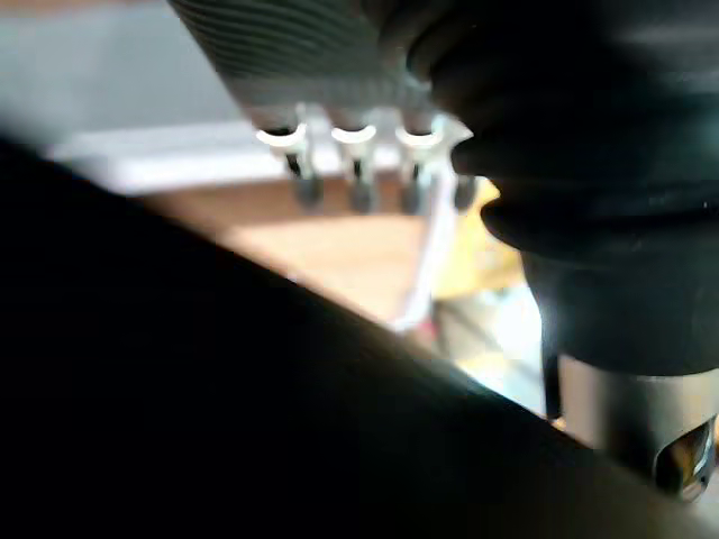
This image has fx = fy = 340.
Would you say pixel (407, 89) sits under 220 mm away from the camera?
yes

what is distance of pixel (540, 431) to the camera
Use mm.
58

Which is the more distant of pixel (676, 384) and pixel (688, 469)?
pixel (688, 469)

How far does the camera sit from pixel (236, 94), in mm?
98

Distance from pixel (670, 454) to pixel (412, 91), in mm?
115

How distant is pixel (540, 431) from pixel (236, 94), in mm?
112

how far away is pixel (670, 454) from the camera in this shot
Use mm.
86

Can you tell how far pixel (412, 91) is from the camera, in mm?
89

